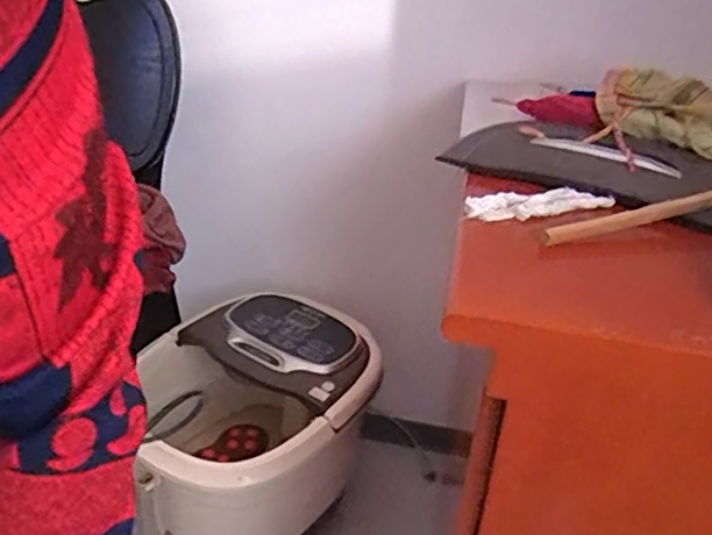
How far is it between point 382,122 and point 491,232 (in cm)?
58.7

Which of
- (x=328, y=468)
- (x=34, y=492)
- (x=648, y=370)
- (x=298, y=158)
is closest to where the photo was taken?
(x=34, y=492)

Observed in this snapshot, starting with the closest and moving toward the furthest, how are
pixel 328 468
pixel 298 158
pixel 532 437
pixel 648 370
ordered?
1. pixel 648 370
2. pixel 532 437
3. pixel 328 468
4. pixel 298 158

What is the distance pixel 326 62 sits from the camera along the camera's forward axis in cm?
115.1

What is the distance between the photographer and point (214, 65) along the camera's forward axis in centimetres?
120.4

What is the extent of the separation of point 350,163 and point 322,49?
7.77 inches

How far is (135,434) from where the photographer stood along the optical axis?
12.77 inches

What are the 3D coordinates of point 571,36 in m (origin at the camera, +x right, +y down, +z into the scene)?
(0.344, -0.368, 1.096)

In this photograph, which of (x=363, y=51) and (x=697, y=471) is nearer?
(x=697, y=471)

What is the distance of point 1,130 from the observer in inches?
7.82

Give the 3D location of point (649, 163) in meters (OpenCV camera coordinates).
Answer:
(0.302, -0.107, 0.707)

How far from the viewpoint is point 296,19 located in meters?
1.137

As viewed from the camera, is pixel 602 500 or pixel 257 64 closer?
pixel 602 500

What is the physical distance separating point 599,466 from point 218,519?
0.666m

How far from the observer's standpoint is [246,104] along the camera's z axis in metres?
1.223

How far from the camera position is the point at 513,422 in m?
0.518

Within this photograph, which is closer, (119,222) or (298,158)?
(119,222)

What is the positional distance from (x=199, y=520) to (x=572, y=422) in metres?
0.692

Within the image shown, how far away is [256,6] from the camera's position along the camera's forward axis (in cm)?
114.9

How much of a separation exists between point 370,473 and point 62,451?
3.662 ft

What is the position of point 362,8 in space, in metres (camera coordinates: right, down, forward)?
(0.010, -0.413, 1.098)

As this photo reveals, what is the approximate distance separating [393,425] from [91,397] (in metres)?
1.150

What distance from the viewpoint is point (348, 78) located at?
1.151 m
